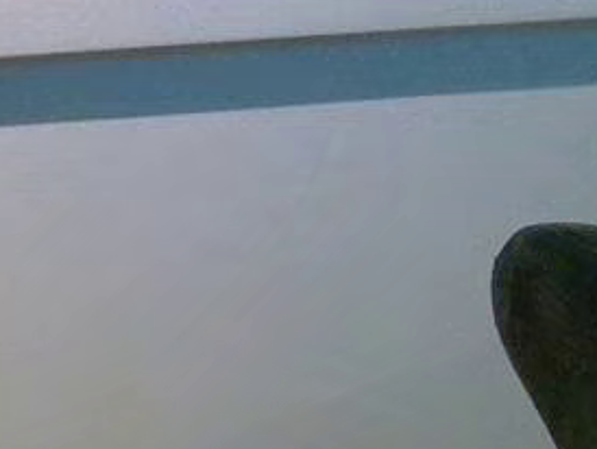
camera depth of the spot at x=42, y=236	14.9 in.
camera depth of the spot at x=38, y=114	13.5 in.
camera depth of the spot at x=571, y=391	3.8 in.
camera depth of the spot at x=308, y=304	16.1 in.
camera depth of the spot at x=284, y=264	15.6 in.
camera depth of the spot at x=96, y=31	12.4 in.
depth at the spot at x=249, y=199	14.8 in.
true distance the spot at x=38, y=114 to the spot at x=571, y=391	11.2 in.
